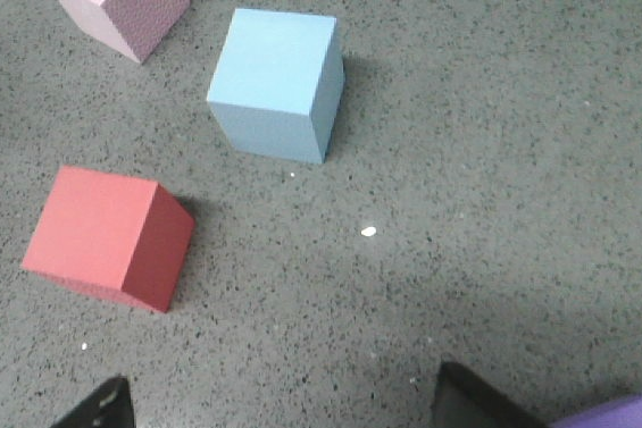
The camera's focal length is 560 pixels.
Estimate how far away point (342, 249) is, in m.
0.33
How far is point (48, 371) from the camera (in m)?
0.34
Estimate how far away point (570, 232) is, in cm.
30.7
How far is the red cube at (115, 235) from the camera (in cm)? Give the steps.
True size ~ 8.2 cm
Edges: (41, 214), (185, 255)
Apparent size = sqrt((185 - 41)**2 + (255 - 214)**2) = 150 px
Depth = focal length * true size / apparent size = 560 * 8.2 / 150 = 30.6 cm
